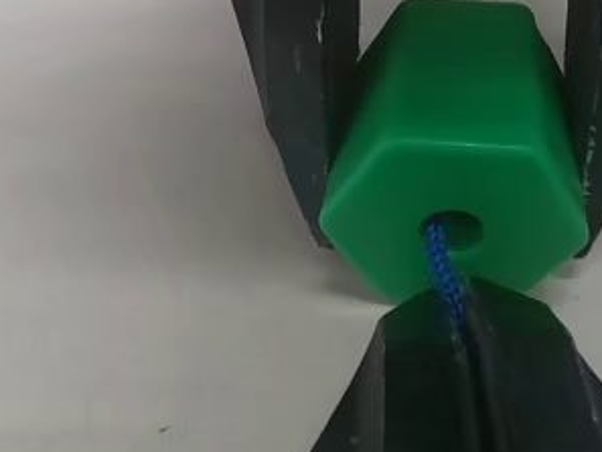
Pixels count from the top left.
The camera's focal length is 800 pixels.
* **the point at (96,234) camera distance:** 11.6 centimeters
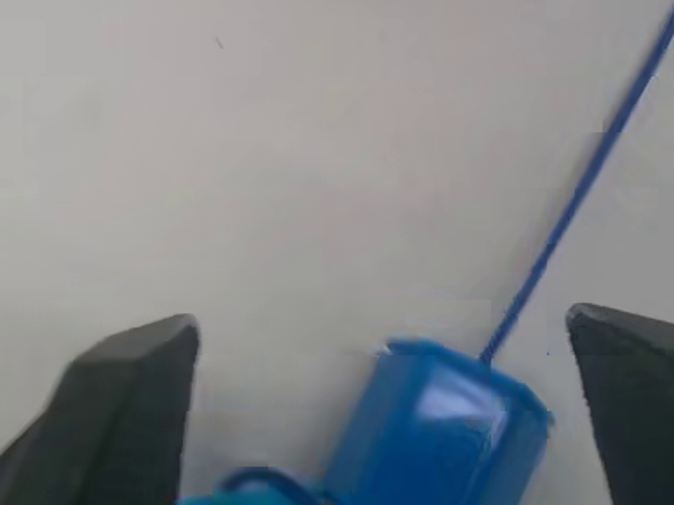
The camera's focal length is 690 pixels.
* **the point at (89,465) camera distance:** 6.2 centimeters
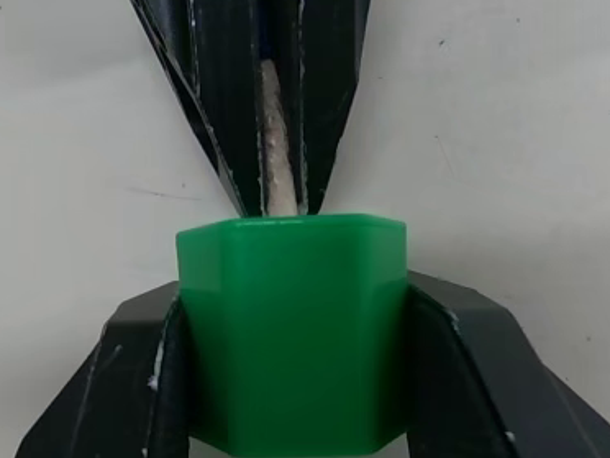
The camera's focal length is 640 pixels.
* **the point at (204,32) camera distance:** 8.4 centimeters
